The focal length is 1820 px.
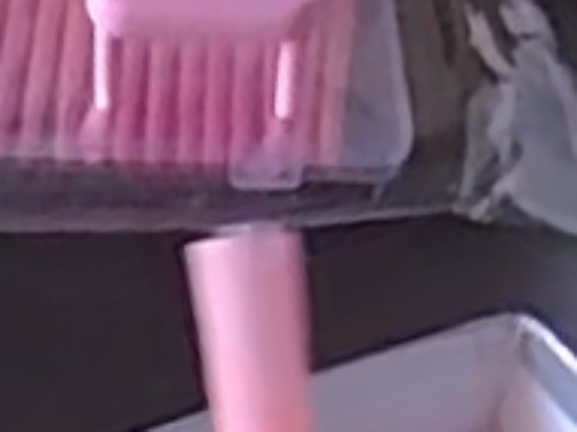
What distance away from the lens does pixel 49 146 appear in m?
0.533

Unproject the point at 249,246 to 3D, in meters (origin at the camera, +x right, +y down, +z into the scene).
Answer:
(-0.005, 0.004, 0.236)

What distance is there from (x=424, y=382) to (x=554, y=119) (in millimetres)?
129

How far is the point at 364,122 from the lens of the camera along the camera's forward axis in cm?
54.8

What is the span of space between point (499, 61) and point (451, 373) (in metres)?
0.129

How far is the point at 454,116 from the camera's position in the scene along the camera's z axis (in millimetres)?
541

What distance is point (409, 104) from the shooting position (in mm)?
548

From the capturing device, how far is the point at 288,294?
0.774ft

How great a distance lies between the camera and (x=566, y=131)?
55.1 cm

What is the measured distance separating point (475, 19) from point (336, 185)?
0.073 meters

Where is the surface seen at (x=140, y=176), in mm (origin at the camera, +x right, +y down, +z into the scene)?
(-43, -11, 530)

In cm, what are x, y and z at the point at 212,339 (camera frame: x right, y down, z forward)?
(-1.0, 1.6, 23.4)

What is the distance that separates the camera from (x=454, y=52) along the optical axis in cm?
55.5

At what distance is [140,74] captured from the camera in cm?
55.1

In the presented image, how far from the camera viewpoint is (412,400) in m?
0.457

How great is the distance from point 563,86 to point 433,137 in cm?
5.1

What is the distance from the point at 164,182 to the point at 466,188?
0.087 metres
